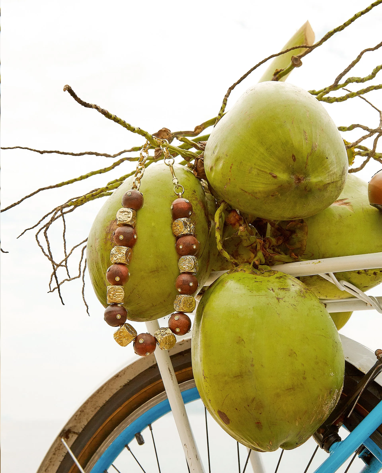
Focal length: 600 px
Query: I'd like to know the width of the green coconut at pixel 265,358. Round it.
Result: Approximately 7 in
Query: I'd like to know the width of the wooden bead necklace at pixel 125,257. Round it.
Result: Approximately 4 in
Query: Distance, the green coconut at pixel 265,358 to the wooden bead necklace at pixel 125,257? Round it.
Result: Approximately 8 in
